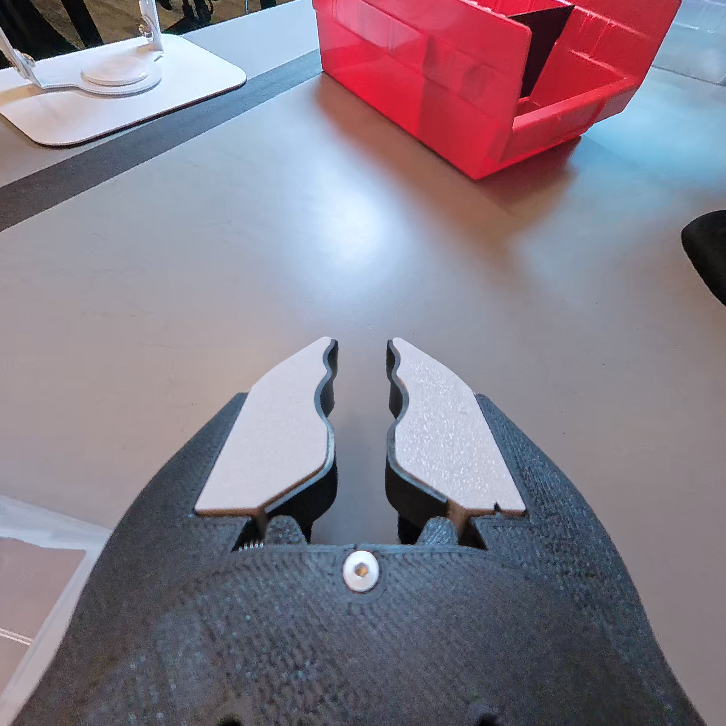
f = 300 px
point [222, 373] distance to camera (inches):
7.2
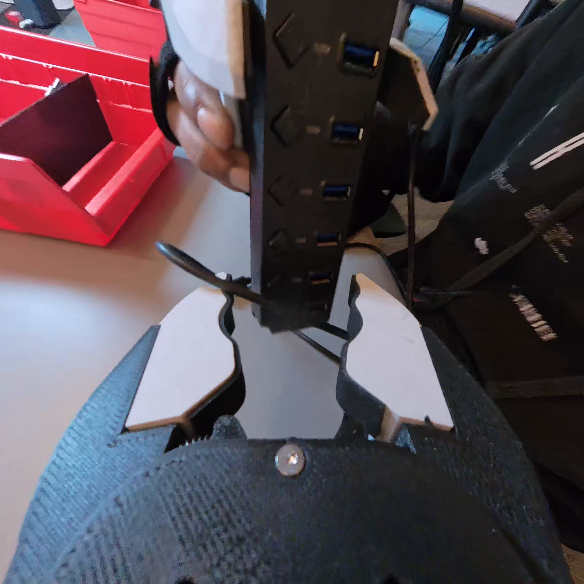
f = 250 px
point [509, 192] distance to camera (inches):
8.6
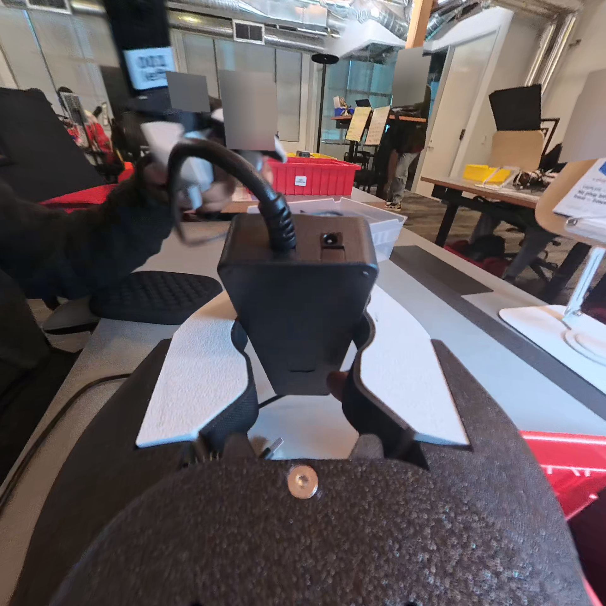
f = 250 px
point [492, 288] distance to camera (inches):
20.6
